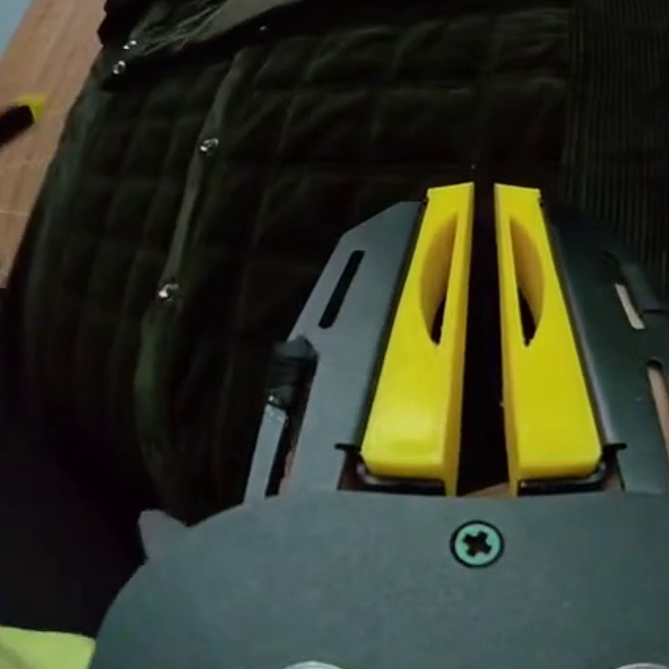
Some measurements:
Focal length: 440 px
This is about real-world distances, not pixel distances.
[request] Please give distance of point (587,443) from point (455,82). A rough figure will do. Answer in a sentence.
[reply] The vector from point (587,443) to point (455,82) has a length of 19 cm.
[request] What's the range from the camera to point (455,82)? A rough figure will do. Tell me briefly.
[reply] Along the camera's viewing axis, point (455,82) is 18 cm out.
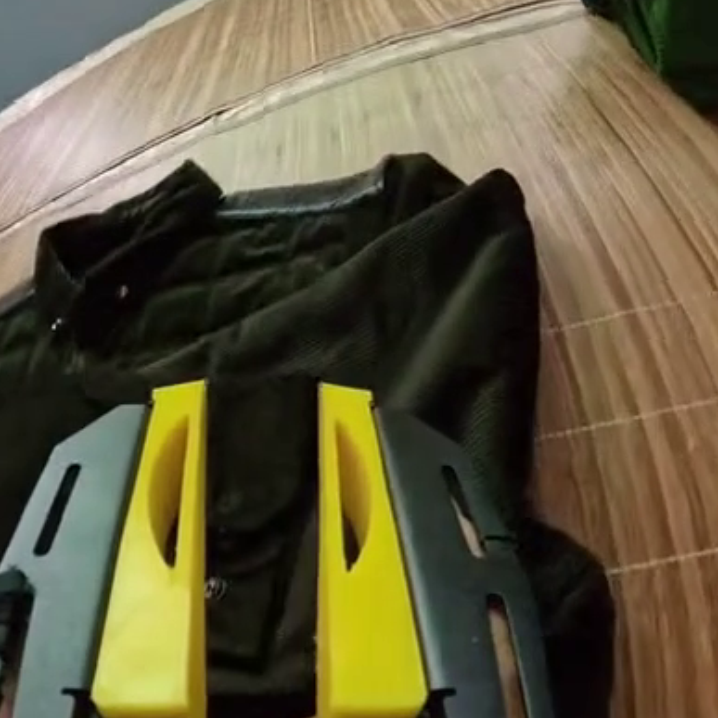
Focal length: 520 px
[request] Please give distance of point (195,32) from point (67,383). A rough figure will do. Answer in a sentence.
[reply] The vector from point (195,32) to point (67,383) has a length of 84 cm.
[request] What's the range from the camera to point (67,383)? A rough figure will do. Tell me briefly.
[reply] Along the camera's viewing axis, point (67,383) is 33 cm out.
